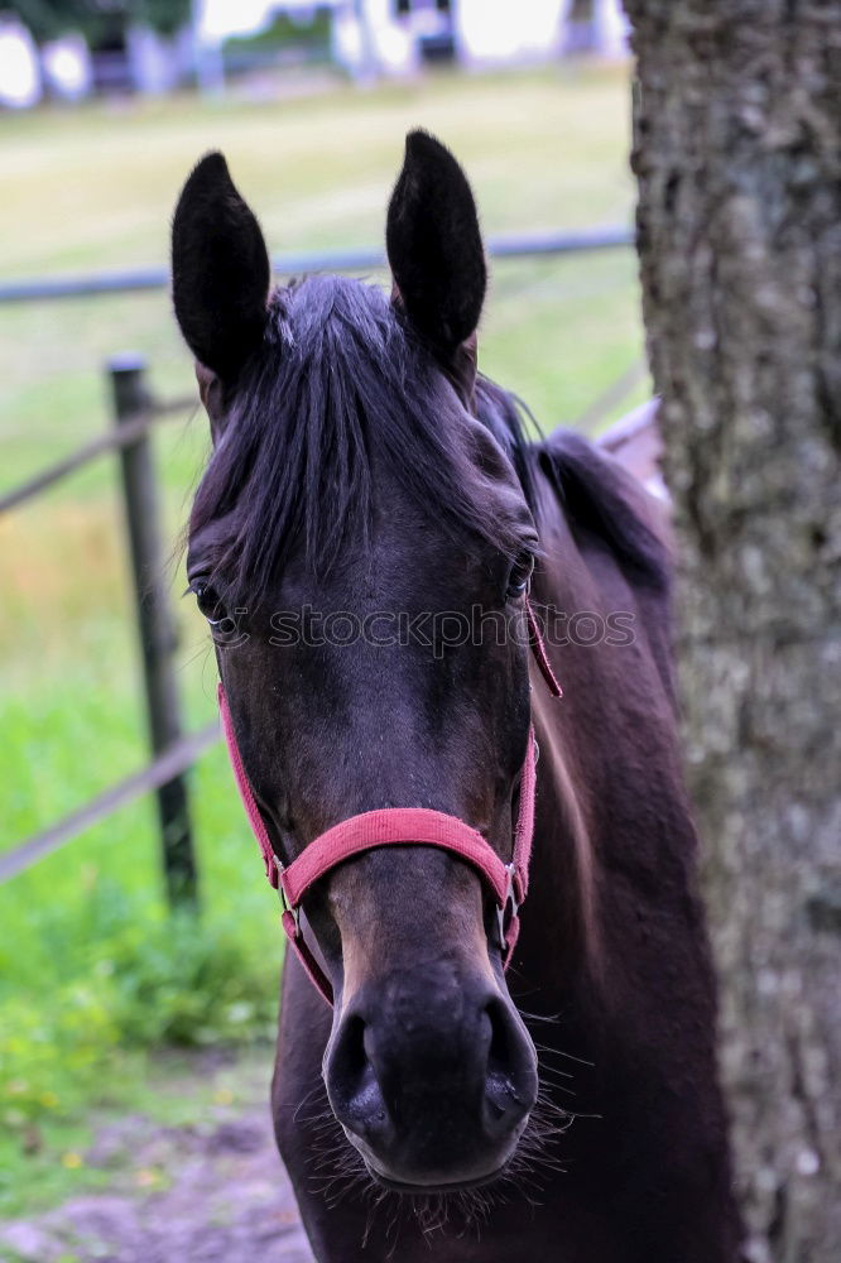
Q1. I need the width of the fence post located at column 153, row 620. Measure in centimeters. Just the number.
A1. 8

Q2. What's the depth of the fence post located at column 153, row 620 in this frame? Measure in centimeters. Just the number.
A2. 481

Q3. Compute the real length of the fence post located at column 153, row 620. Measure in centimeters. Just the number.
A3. 125

